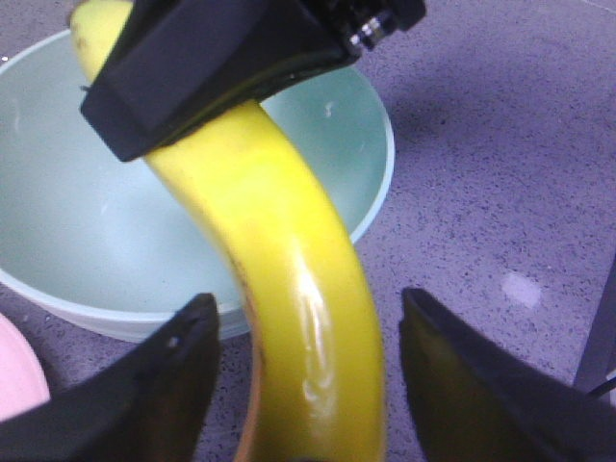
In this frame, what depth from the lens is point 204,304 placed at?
0.103 m

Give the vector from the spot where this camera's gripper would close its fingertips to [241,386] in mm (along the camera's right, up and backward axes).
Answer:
(-34, -57, -129)

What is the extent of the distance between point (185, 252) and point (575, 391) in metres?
0.236

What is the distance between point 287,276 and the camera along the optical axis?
0.374 feet

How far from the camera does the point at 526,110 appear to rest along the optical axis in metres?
0.409

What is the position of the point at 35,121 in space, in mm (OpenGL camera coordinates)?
(-141, 46, -247)

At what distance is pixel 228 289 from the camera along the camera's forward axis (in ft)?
0.878

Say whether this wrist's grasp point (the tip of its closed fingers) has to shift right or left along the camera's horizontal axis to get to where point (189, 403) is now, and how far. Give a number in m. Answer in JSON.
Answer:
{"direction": "left", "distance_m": 0.022}

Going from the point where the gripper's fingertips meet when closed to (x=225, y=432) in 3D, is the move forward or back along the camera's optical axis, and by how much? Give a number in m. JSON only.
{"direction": "forward", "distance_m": 0.114}

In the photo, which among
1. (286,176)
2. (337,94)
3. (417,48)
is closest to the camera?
(286,176)

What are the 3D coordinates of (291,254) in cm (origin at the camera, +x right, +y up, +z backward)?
(-0.4, -1.0, -11.5)

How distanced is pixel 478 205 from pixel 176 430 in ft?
0.975

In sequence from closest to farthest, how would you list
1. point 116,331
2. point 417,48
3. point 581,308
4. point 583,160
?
point 116,331, point 581,308, point 583,160, point 417,48

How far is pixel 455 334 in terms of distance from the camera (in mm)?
90

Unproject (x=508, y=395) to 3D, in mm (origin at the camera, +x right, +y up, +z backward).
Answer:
(29, -26, -69)

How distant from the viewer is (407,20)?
0.416 feet

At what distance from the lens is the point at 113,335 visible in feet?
0.605

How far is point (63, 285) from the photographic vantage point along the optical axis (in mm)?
218

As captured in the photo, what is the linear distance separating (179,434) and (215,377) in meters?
0.025

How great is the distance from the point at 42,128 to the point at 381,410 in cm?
22.9

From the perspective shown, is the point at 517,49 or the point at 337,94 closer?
the point at 337,94

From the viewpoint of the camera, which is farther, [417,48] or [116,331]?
[417,48]

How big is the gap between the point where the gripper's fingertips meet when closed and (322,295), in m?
0.014

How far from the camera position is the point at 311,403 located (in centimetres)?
10.6

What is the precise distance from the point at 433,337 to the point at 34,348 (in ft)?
0.745

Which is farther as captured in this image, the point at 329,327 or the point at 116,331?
the point at 116,331

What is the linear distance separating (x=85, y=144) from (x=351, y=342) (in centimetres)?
22.6
